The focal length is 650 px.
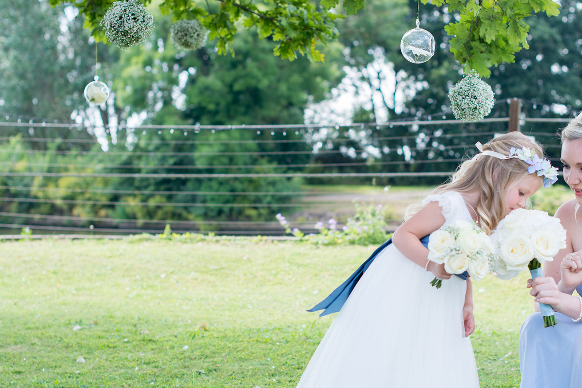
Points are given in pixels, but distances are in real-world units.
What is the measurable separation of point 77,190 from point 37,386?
479 inches

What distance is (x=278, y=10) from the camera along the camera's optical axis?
546 centimetres

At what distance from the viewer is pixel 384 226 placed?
10.0m

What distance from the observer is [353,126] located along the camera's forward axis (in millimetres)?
10554

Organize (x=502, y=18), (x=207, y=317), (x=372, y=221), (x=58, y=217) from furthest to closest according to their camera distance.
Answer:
(x=58, y=217)
(x=372, y=221)
(x=207, y=317)
(x=502, y=18)

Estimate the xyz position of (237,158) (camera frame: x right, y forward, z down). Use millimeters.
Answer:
(-1463, 18174, -985)

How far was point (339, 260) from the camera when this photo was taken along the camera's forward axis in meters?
8.62

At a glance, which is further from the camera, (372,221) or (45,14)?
(45,14)

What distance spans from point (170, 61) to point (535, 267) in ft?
63.2

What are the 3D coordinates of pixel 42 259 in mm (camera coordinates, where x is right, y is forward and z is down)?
(-3400, 9246, 905)

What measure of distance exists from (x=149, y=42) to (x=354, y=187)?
25.6 ft

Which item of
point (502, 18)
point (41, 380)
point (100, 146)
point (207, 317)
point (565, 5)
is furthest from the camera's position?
point (565, 5)

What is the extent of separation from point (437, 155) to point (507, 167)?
2046 cm

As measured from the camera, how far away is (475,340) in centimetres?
538

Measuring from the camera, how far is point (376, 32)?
2435cm

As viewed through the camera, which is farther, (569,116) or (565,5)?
(565,5)

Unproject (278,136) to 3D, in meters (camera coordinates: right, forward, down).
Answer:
(-0.38, 20.76, -1.82)

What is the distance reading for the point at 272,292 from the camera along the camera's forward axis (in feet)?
24.9

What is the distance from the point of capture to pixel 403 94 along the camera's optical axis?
27.8 meters

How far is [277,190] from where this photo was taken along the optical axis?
60.7ft

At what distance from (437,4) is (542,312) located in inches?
79.9

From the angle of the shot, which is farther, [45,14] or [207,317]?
[45,14]

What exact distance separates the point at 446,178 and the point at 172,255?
6.92 metres
